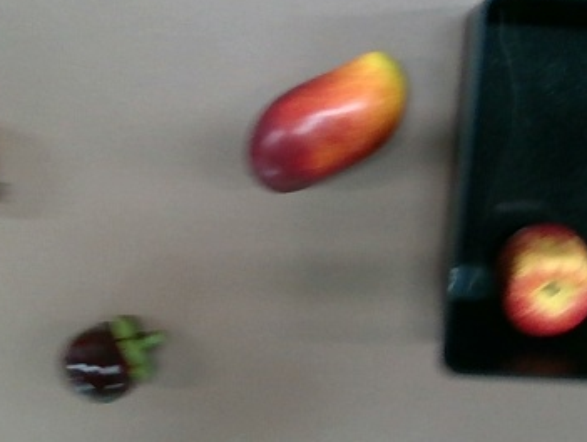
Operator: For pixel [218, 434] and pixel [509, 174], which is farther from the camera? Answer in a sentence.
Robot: Of pixel [218, 434] and pixel [509, 174], the one with the larger depth is pixel [218, 434].
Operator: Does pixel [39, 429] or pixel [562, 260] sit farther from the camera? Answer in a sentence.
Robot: Measured from the camera, the farther of pixel [39, 429] and pixel [562, 260] is pixel [39, 429].
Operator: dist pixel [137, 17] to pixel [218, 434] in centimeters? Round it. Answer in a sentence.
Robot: The estimated distance from pixel [218, 434] to pixel [137, 17] is 35 cm.
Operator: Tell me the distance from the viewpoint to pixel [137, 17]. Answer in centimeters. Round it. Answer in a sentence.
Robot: Pixel [137, 17] is at a depth of 46 cm.
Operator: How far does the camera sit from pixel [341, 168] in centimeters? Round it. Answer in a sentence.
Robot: Looking through the camera, pixel [341, 168] is about 44 cm away.
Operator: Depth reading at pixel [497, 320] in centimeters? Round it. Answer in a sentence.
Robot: From the lens, pixel [497, 320] is about 47 cm away.
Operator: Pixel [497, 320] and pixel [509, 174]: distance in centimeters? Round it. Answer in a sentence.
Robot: Measured in 3D, the distance from pixel [497, 320] to pixel [509, 174] is 11 cm.
